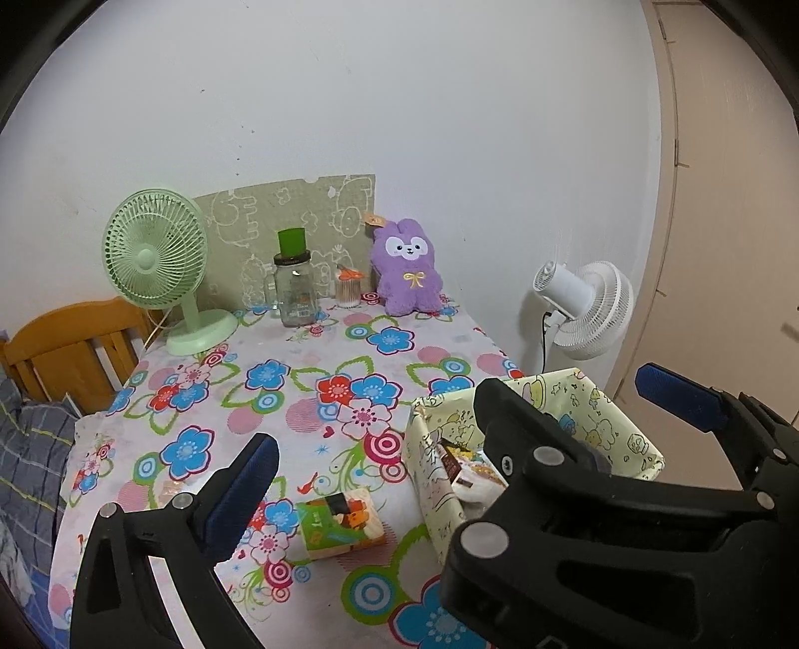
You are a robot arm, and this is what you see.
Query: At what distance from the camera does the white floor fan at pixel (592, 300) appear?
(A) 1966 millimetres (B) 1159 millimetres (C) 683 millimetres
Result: (C)
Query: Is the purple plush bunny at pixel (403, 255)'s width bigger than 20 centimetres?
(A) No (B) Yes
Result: (A)
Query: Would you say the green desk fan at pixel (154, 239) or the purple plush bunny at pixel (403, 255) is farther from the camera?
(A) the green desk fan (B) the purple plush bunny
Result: (B)
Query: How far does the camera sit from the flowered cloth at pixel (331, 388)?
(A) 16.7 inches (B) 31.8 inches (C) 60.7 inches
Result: (A)
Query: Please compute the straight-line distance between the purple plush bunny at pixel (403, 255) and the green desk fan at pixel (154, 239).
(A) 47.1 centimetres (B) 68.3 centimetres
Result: (A)
